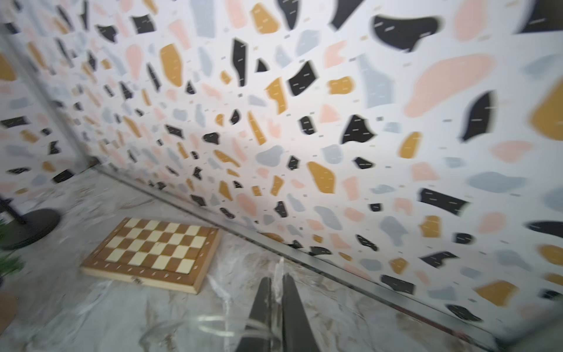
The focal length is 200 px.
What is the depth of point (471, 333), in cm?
32.5
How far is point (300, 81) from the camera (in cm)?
26.7
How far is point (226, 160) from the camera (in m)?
0.42
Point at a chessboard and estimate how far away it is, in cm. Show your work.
Position in the image: (157, 253)
Edges: (146, 284), (157, 220)
Size in pixels = sqrt((157 - 146)^2 + (284 - 220)^2) = 65 px
Actual size ≈ 13.5 cm
Depth = focal length * actual size / size in pixels = 200 * 13.5 / 65 = 41.5 cm
